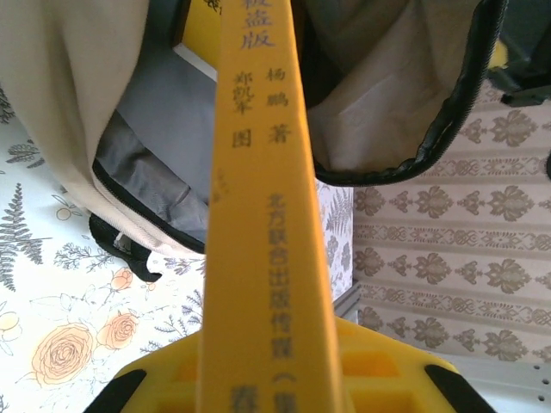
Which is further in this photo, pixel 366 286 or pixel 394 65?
pixel 366 286

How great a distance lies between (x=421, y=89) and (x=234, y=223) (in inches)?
7.22

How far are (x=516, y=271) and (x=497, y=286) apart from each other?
0.144 feet

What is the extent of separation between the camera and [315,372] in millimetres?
40

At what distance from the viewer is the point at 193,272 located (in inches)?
12.40

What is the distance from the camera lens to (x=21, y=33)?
18.1cm

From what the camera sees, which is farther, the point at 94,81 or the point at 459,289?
the point at 459,289

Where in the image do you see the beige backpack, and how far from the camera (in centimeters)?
(69, 103), 19.9 centimeters

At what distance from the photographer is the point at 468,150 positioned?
0.655 metres

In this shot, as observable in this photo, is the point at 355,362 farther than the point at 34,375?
No

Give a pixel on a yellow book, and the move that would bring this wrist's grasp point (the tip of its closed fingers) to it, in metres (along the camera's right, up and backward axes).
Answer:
(263, 206), offset (-0.004, 0.034, 0.042)

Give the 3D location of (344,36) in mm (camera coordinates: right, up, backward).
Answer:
(43, 112, -218)

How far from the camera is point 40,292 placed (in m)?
0.201

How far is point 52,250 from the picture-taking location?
0.207m

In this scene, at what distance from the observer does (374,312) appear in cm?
76.9

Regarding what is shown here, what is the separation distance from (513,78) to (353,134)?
0.308ft

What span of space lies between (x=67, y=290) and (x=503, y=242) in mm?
706

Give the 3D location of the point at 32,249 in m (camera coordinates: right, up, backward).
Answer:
(-0.147, -0.025, -0.198)

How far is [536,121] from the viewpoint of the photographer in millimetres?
598
